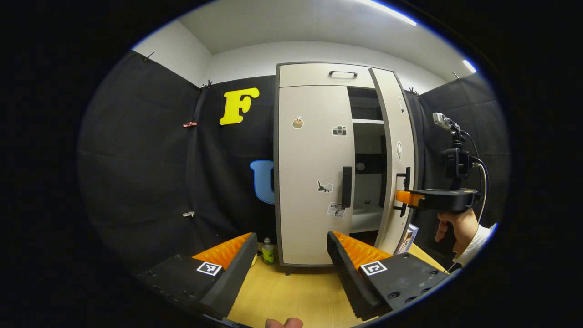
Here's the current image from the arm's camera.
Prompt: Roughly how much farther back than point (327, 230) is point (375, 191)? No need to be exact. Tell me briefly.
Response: 256 millimeters.

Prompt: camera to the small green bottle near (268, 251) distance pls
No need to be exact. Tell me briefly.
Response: 628 millimeters from the camera.

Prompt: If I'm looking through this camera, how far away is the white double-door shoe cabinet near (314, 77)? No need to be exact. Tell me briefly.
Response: That's 468 millimeters.

